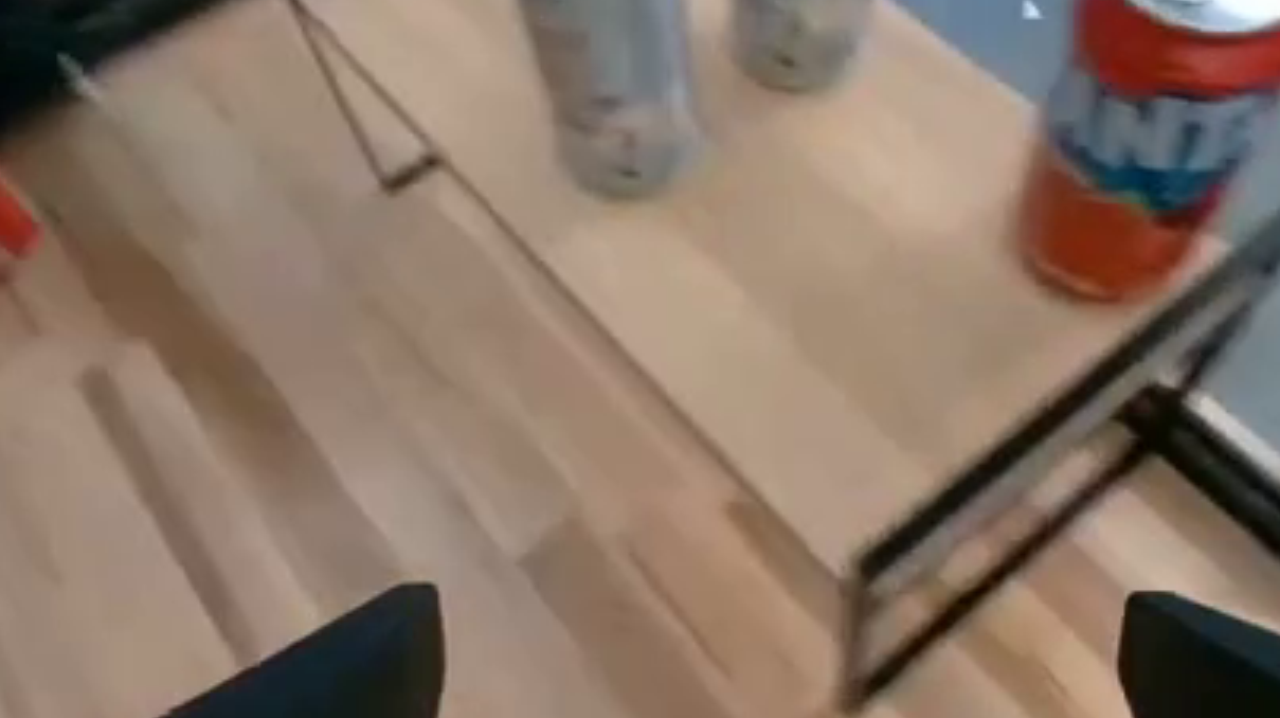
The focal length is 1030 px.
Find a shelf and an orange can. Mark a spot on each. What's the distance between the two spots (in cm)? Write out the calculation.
Shelf: pixel (770, 325), depth ≈ 38.0 cm
Orange can: pixel (1164, 96), depth ≈ 27.9 cm
Gap in the image plane ≈ 11.4 cm
Depth gap = 38.0 − 27.9 = 10.1 cm
Straight-line distance = √(gap in the image plane² + depth gap²) = √(11.4² + 10.1²) = 15.2 cm
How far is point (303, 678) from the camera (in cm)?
8.1
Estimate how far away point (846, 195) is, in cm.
40.4
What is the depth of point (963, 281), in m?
0.38
